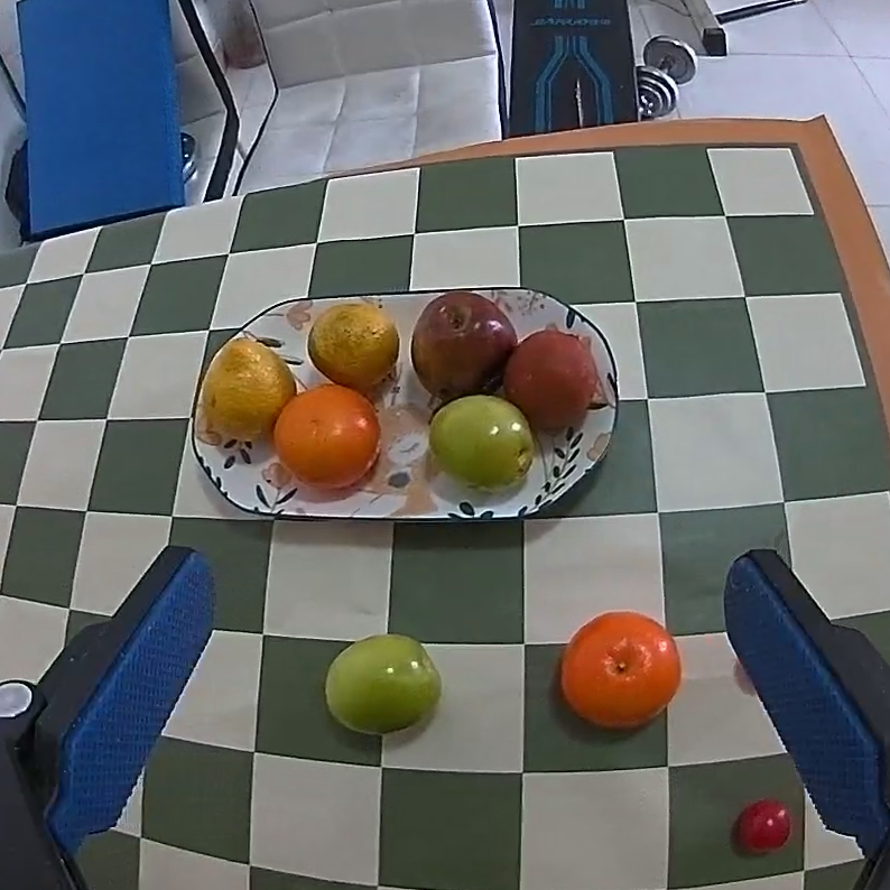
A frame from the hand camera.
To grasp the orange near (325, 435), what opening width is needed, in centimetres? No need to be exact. About 6 cm, judging by the image.
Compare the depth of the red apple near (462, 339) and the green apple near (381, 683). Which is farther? The red apple, I'd say.
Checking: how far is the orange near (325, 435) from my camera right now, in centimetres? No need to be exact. Close to 39 cm.
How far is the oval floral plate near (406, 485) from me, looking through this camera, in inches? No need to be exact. Roughly 16 in.
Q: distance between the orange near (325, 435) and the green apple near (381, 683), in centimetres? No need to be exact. I'd say 14 cm.
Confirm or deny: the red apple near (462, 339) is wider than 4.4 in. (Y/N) N
